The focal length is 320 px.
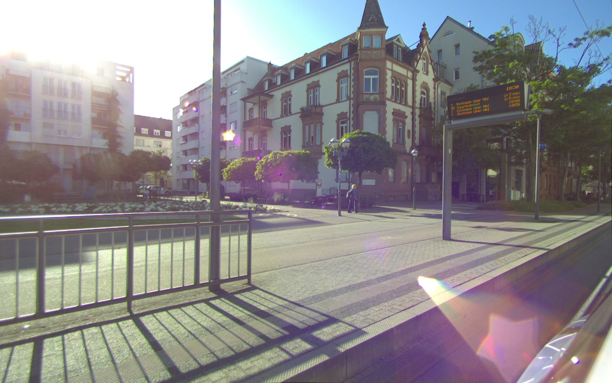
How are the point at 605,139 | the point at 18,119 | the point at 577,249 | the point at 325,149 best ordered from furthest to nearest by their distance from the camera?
1. the point at 18,119
2. the point at 605,139
3. the point at 325,149
4. the point at 577,249

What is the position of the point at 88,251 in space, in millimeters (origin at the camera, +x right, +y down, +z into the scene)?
(-5035, 1437, 7477)

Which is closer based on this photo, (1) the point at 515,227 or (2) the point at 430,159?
(1) the point at 515,227

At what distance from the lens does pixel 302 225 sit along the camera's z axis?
1231 cm

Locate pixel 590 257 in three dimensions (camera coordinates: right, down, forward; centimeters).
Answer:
(640, 148, 702)

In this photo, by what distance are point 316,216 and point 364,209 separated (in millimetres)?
5567

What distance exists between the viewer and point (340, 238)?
8096 mm

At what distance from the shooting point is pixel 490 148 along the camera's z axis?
3075cm

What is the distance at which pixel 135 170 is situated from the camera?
3357 cm

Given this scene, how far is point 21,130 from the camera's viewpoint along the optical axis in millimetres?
40309

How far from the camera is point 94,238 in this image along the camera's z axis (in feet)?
28.7

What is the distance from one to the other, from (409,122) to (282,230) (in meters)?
26.2

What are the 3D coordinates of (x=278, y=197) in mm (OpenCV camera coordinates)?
(-1963, 747, 26867)

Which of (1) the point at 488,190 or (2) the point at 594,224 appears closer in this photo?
(2) the point at 594,224

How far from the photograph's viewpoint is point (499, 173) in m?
36.6

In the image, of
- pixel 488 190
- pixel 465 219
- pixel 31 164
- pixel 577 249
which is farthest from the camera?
pixel 488 190

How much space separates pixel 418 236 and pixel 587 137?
26.8 m

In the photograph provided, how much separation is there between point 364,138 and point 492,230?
1210 cm

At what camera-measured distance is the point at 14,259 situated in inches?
263

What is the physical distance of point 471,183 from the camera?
123 ft

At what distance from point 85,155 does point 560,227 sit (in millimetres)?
44664

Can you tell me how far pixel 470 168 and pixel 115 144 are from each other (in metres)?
45.8

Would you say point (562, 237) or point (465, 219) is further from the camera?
point (465, 219)
